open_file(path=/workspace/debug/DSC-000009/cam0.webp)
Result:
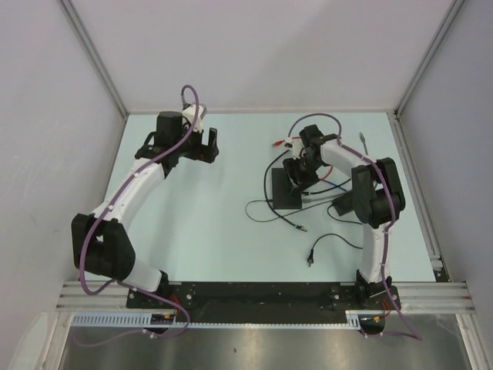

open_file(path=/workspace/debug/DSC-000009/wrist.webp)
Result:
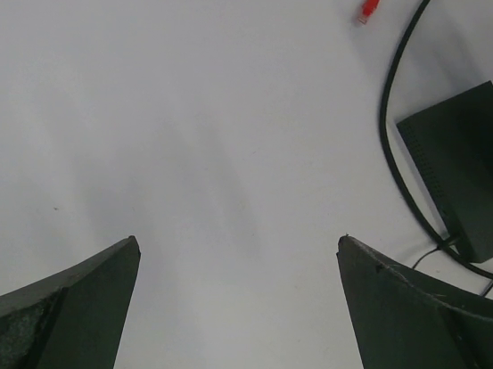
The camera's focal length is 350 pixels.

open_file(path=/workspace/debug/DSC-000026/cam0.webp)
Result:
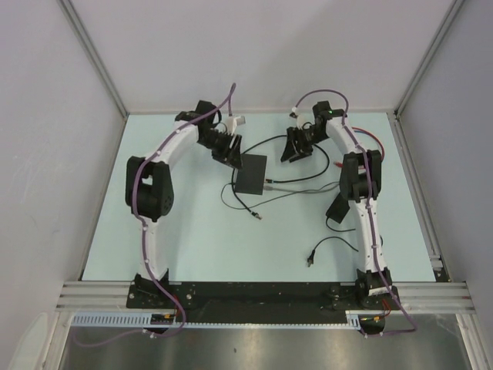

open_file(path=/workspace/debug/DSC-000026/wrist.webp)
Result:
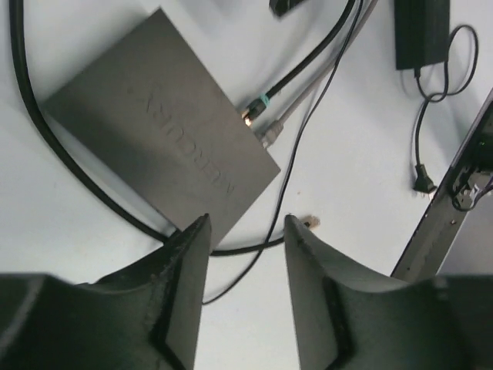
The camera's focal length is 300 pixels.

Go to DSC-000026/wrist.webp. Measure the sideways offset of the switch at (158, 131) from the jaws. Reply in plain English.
My estimate is 6.2 centimetres left.
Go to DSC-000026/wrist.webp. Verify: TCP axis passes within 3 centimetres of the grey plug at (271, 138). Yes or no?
No.
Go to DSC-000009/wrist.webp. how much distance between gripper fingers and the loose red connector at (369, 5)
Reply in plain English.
33.8 centimetres.
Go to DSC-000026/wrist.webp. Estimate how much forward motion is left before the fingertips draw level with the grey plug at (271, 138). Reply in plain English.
About 12.5 centimetres, forward only.
